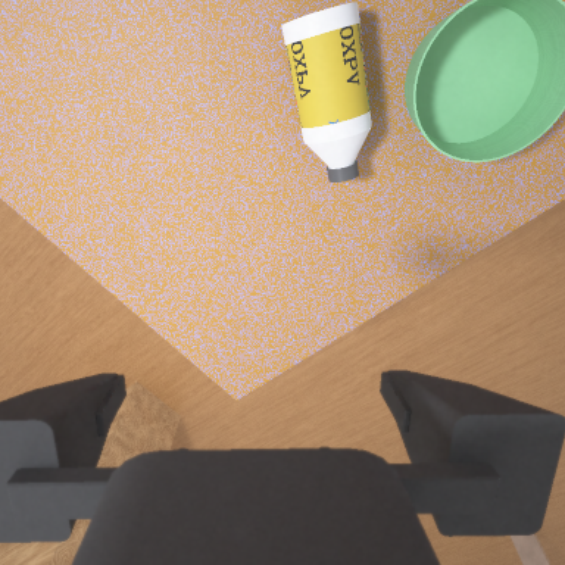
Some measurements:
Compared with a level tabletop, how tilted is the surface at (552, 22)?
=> ~84 degrees
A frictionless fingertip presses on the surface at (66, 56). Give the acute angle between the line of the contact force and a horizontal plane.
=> ~90 degrees
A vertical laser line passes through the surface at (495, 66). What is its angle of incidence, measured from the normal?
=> ~0 degrees
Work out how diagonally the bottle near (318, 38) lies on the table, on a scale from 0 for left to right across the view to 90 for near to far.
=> ~77 degrees
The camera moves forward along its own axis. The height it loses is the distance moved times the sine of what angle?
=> ~61 degrees
